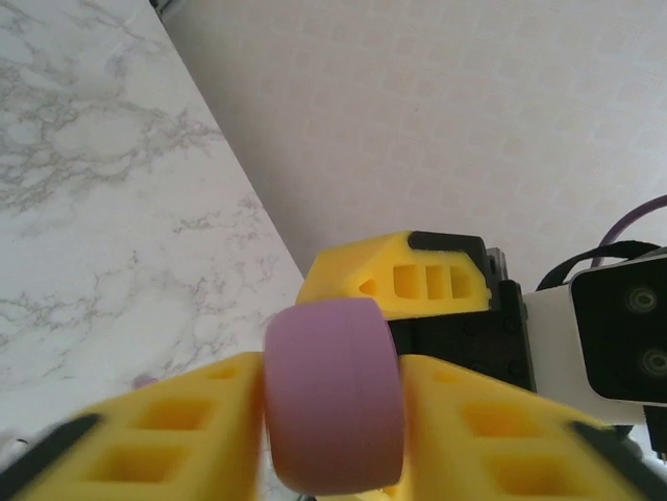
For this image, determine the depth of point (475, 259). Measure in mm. The depth of point (475, 259) is 139 mm.
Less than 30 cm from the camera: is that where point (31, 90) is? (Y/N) N
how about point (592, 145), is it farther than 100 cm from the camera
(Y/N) N
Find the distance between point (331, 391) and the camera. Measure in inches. Measured from the camera, point (331, 391) is 2.8 in away.
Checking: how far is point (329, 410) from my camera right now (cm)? From the viewpoint of this photo, point (329, 410) is 7.1 cm away.
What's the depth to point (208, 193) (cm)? In camera coordinates, point (208, 193) has a depth of 57.3 cm.
